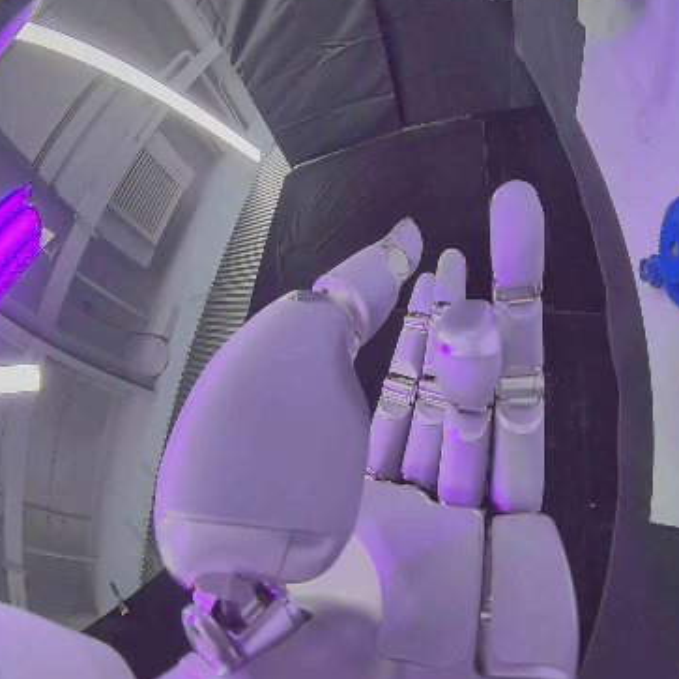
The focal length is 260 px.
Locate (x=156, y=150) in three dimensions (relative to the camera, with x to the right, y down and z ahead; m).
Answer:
(-1.430, -1.154, 1.467)

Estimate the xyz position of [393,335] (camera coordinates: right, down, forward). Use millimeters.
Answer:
(169, -9, 780)

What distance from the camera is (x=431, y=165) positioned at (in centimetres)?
94.6

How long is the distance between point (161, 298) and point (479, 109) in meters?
2.151

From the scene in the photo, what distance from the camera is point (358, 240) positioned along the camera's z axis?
3.271ft

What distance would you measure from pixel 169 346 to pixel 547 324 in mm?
1993

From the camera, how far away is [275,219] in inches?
53.53

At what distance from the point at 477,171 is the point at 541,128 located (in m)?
0.377

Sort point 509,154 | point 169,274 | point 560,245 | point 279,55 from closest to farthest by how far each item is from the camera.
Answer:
1. point 560,245
2. point 509,154
3. point 279,55
4. point 169,274

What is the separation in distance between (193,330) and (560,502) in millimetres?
1844

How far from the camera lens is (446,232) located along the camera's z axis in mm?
820

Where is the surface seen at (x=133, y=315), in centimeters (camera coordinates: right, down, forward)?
(-149.1, -13.3, 149.8)

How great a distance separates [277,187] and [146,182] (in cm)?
107.1

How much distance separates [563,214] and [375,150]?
2.968 feet

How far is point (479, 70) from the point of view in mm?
753

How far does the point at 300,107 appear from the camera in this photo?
1.158 m

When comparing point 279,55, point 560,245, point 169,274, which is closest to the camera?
point 560,245

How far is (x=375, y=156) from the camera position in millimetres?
1137

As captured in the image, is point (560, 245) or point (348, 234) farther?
point (348, 234)

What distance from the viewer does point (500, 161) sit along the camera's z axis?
2.583 ft

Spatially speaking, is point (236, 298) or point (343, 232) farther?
point (236, 298)

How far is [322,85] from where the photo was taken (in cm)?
102.9
